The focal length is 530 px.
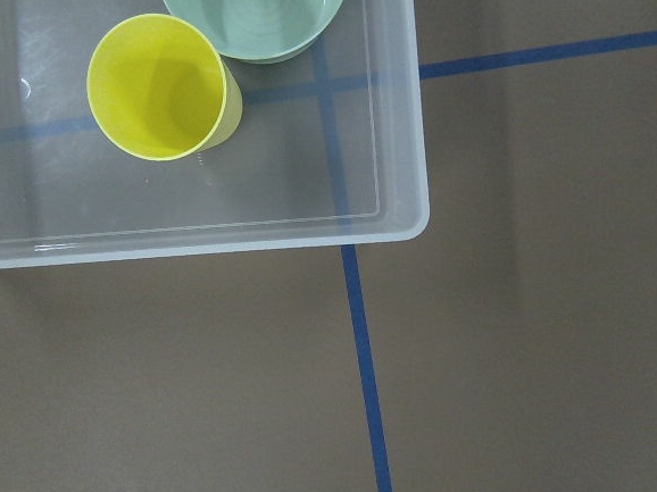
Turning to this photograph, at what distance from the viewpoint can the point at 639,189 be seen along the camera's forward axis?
372mm

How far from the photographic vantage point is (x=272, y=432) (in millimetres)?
380

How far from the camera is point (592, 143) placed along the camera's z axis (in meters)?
0.371

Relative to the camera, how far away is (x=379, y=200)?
0.372m

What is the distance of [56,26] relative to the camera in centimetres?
36.7

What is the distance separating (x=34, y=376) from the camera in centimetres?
37.8

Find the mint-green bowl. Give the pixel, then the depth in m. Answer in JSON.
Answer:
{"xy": [254, 10], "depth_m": 0.366}

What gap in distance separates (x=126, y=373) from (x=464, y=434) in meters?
0.245

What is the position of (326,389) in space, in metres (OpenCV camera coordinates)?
(-0.001, 0.102, 0.378)

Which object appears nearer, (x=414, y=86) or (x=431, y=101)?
(x=414, y=86)

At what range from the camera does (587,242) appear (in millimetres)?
374

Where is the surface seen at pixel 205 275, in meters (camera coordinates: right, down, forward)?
(-0.087, 0.021, 0.375)

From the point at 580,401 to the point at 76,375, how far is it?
0.361 metres

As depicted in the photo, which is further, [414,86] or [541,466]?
[541,466]

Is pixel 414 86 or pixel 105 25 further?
pixel 105 25

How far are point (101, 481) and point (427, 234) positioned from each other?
0.293 m

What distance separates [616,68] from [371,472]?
0.336 meters

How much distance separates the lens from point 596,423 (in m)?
0.379
